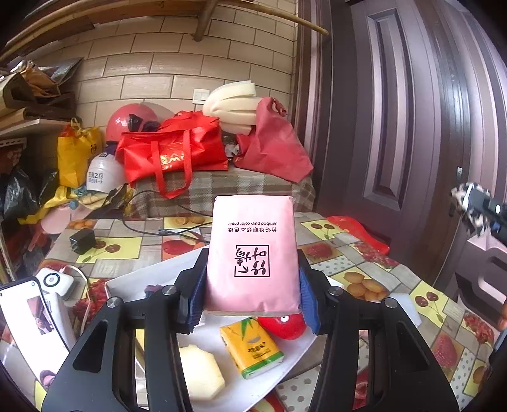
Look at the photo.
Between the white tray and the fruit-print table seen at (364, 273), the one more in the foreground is the white tray.
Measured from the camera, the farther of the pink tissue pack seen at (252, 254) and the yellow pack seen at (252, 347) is the yellow pack.
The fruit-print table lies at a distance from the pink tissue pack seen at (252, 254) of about 40.1 cm.
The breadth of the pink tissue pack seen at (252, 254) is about 4.5 cm.
